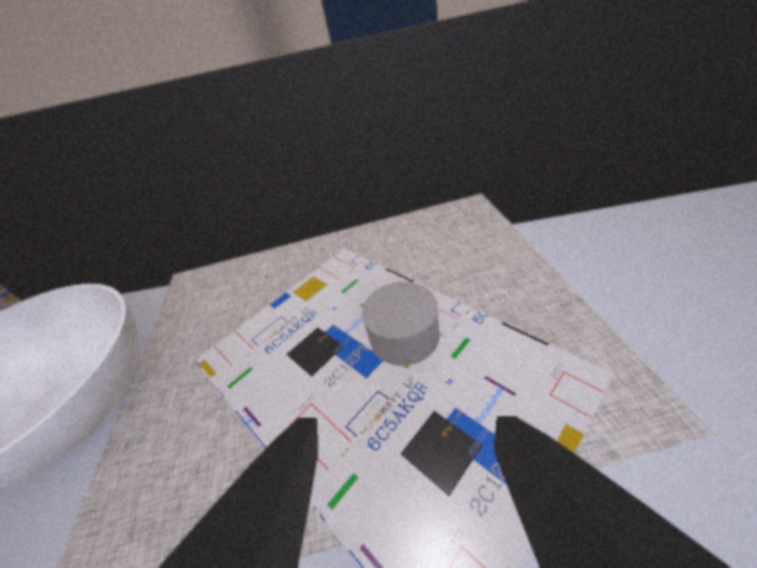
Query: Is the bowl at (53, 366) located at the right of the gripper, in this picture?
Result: No
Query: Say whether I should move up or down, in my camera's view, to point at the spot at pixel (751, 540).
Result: down
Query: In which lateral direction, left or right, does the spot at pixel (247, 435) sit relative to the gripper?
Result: left
